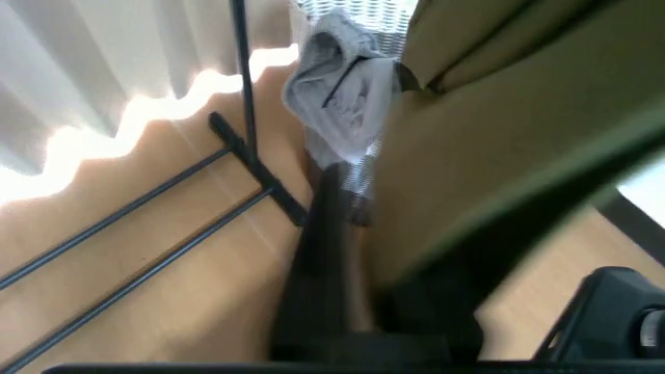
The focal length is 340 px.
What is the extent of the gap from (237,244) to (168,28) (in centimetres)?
49.8

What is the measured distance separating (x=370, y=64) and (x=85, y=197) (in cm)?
73.1

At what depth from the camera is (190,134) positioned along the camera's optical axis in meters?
0.882

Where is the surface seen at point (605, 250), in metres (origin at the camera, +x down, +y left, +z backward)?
(0.171, -0.730, -0.878)

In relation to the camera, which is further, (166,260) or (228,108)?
(228,108)

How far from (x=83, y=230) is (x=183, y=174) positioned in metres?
0.242

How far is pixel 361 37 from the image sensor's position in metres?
0.399

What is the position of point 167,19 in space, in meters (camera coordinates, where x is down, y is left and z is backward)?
(-0.354, 0.339, -0.714)

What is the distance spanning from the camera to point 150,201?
0.797m

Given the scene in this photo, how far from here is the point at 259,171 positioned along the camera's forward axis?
85.0cm

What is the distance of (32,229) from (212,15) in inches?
24.26

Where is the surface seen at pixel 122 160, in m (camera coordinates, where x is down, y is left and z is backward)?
(-0.063, 0.502, -0.824)

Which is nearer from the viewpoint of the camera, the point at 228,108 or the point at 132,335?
the point at 132,335

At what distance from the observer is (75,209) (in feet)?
2.493

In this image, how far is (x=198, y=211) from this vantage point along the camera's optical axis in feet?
2.636

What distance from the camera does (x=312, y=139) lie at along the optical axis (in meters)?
0.718

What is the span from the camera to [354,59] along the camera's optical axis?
41.0 centimetres

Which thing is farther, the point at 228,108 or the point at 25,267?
the point at 228,108

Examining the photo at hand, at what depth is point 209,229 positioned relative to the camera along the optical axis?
78.6 centimetres

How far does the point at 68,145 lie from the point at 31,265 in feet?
0.890

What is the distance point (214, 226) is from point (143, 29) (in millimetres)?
444
